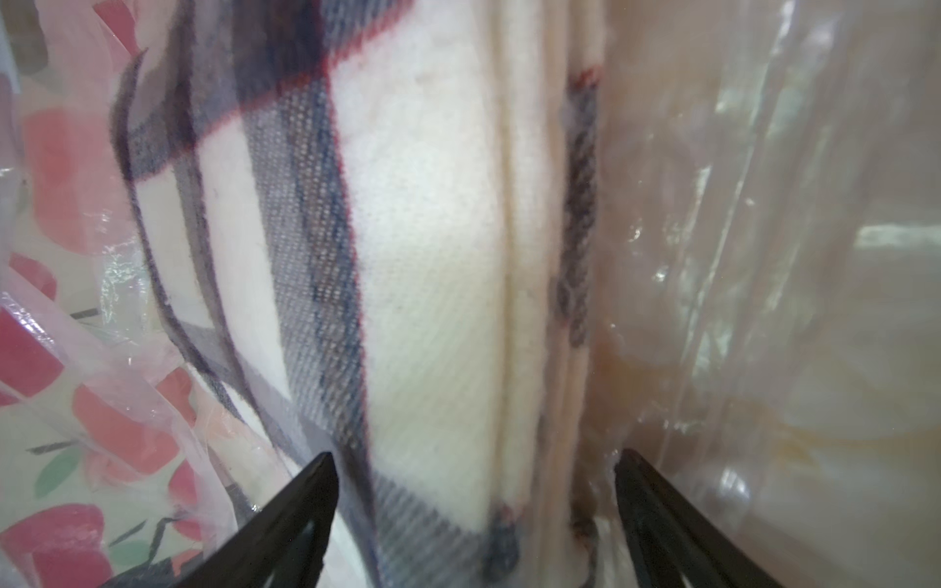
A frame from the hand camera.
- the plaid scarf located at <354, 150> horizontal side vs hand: Left.
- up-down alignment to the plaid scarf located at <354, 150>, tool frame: Up by 81 millimetres.
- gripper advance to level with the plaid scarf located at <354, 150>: 8 millimetres.
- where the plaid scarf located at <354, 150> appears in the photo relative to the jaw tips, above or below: Above.
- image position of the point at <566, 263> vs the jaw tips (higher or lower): Higher.
